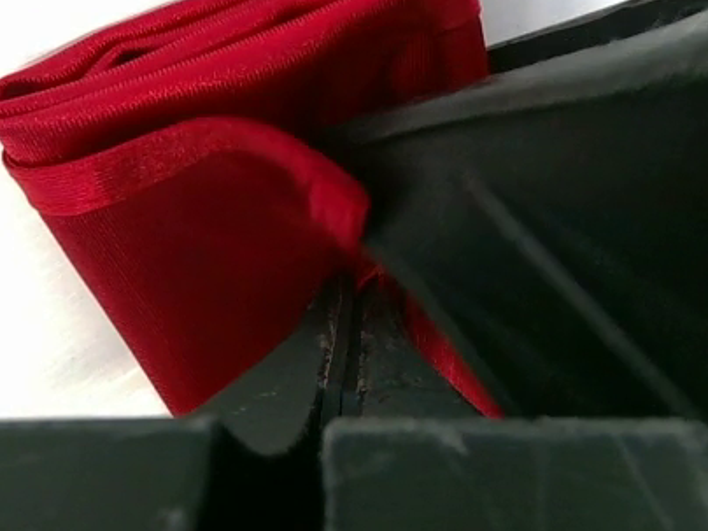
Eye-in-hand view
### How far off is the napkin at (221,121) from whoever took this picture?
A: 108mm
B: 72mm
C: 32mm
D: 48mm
A

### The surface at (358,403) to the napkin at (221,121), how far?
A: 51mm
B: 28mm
A

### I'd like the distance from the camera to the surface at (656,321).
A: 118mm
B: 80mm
B

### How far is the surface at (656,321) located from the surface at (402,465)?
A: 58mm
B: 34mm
A

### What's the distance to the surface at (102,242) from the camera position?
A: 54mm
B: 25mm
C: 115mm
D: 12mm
C

